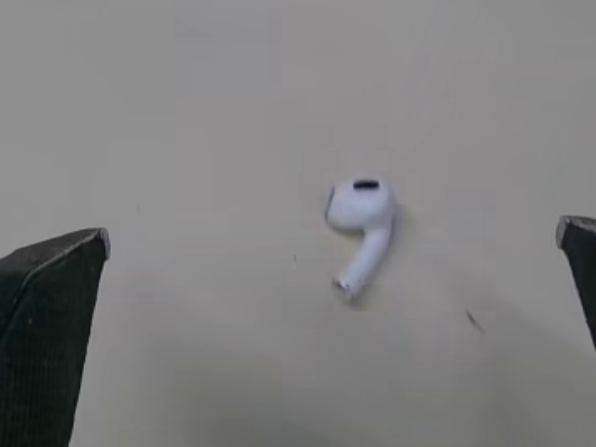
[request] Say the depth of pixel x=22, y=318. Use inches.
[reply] Around 2.8in.
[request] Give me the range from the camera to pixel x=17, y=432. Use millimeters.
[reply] Roughly 68mm.
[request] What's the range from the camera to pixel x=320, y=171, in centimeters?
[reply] About 17.2cm.
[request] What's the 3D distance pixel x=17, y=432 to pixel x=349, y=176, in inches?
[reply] About 4.6in, straight-line.
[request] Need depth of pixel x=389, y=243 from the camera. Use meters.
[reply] It's about 0.166m away.
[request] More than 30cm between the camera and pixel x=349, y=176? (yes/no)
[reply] No
